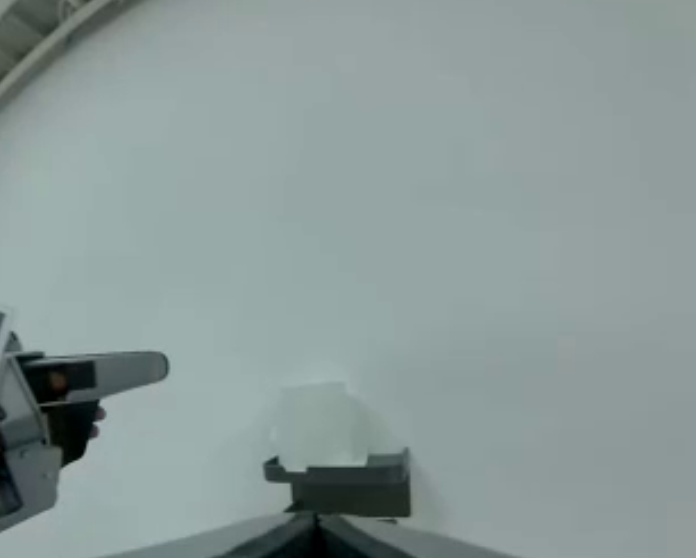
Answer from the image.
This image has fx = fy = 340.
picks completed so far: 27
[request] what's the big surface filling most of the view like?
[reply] it's a plain, smooth, pale grey or white surface.
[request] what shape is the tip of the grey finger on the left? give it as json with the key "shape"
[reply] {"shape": "rounded"}
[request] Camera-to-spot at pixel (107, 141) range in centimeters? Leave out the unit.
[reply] 74.2
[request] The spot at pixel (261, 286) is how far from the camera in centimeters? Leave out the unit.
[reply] 53.6
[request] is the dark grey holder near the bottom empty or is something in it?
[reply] something's in it
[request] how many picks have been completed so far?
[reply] 27 picks
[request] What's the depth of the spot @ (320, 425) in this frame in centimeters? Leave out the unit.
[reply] 39.9
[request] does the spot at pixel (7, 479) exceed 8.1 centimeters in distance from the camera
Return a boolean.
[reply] True
